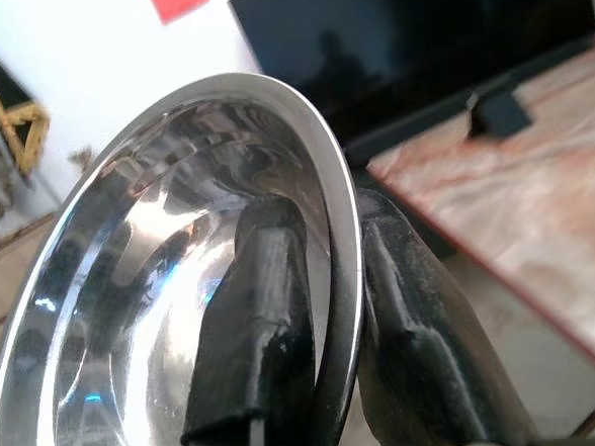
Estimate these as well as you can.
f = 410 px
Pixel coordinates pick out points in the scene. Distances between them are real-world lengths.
Give me the direct distance from pixel <143, 442> to pixel <535, 225>. Answer in a sentence.
Answer: The direct distance between pixel <143, 442> and pixel <535, 225> works out to 37.9 cm.
Does pixel <520, 429> fall at a range of less than 10 cm from the camera?
Answer: yes
please estimate depth for pixel <96, 412>
Tell me briefly.
Answer: Measured from the camera, pixel <96, 412> is 14.9 cm away.
Quick one: how much further out is pixel <535, 225> than pixel <370, 240>? Answer in a sentence.
Answer: Along the depth axis, pixel <535, 225> lies beyond pixel <370, 240> by 31.6 cm.
Tell me the distance from the viewpoint to pixel <367, 229>. Tell me briefly.
Answer: The camera sees pixel <367, 229> at a depth of 7.4 cm.
Tell me how far into the scene pixel <143, 442> sits, measured from the camera. Answer in a sentence.
Answer: Relative to the camera, pixel <143, 442> sits at a depth of 14.1 cm.
